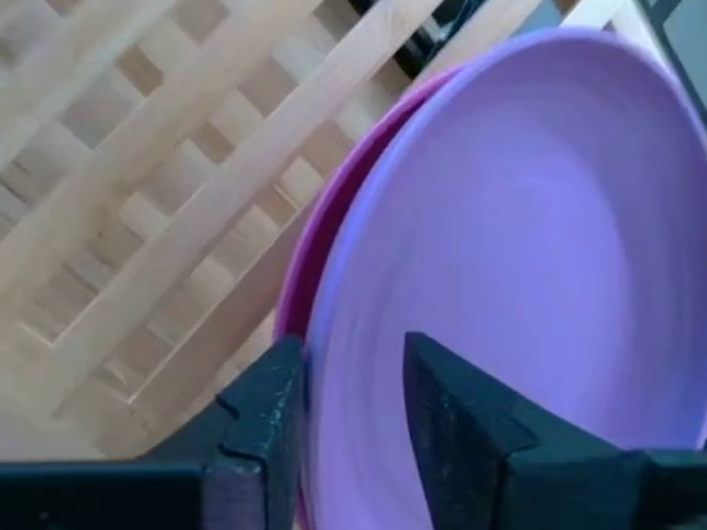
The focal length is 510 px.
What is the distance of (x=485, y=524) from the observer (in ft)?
0.22

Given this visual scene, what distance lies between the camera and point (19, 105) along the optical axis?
0.12m

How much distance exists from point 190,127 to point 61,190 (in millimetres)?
39

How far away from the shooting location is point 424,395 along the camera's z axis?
3.49 inches

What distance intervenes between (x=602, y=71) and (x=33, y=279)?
0.17m

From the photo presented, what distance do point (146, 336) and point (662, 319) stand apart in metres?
0.19

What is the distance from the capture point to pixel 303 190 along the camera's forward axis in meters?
0.34

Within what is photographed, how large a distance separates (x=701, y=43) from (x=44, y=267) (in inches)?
78.09

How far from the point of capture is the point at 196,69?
0.463 feet

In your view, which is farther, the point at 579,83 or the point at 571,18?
the point at 571,18

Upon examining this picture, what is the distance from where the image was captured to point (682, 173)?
0.20 m

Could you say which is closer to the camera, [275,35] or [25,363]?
[25,363]

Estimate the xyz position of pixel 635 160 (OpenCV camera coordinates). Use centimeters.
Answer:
(9.9, -3.7, 18.9)

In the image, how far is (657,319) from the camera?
0.691ft

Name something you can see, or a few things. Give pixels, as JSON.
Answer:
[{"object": "purple plate", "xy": [535, 253]}, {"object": "magenta plate", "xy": [303, 276]}]

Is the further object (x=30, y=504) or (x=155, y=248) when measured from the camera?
(x=155, y=248)

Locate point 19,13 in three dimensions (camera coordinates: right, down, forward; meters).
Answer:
(-0.179, -0.135, 0.256)

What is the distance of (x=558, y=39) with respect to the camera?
0.460ft
